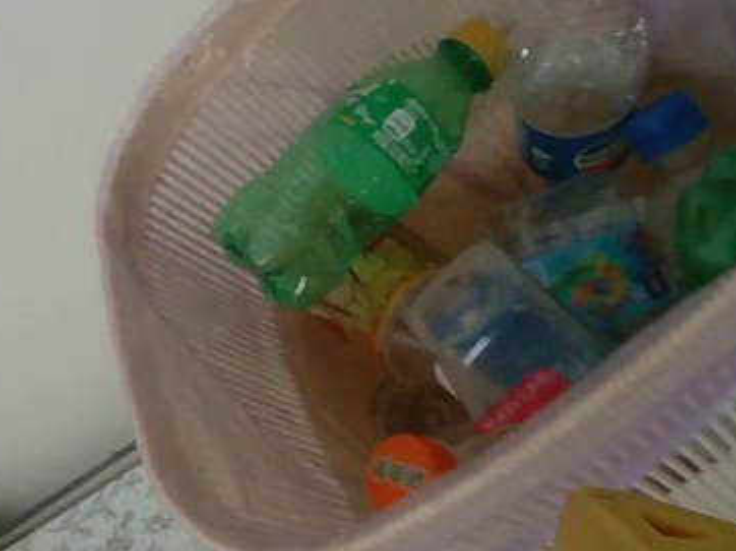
[request] Which image direction, right or left, takes a centred tool toward the beige-pink bin at (202,336)?
[reply] left
[request] Is it false that the beige-pink bin at (202,336) sits right of the photo's centre?
[reply] yes
